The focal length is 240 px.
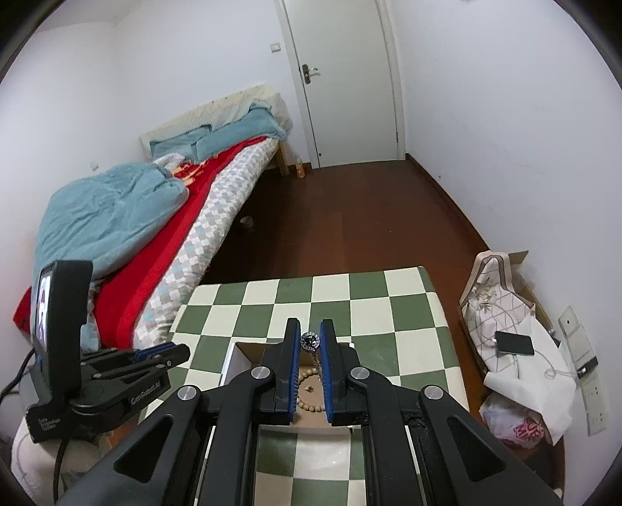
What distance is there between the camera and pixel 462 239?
3.712 ft

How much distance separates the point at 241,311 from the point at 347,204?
1.260 metres

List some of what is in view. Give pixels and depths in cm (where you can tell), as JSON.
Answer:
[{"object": "closed door", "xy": [342, 78], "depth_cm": 155.7}, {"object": "box", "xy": [241, 358], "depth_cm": 34.0}, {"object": "phone", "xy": [515, 342]}, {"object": "power strip", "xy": [582, 358]}]

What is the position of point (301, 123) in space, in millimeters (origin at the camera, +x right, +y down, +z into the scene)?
(-70, -1253, 1870)

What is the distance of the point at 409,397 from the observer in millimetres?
63

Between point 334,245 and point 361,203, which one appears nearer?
point 334,245

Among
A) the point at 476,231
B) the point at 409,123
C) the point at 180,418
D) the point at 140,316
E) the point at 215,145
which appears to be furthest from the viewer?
the point at 409,123

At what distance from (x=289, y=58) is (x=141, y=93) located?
1.558 meters

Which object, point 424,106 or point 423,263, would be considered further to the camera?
point 424,106

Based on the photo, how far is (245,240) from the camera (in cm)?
145.3

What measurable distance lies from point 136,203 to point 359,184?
154.0cm

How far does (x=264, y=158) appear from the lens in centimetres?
136.7

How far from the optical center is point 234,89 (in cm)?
164.0

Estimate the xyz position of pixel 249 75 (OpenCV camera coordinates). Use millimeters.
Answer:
(-523, -1633, 1555)

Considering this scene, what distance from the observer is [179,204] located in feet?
2.717

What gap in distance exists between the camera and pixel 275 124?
65.00 inches

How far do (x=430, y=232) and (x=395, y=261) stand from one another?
329 mm

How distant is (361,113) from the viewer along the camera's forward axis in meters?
1.775
